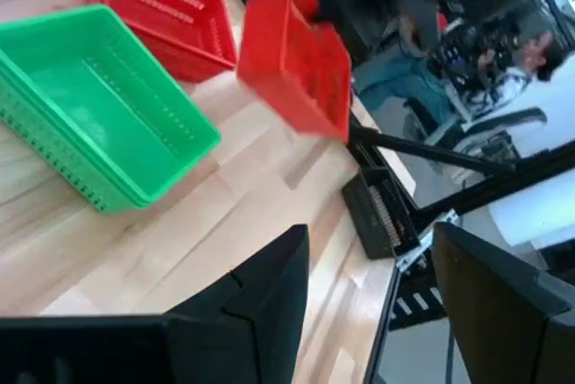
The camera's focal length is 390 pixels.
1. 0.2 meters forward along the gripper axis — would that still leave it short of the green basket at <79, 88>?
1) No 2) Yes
2)
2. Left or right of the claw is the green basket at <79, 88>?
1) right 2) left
2)
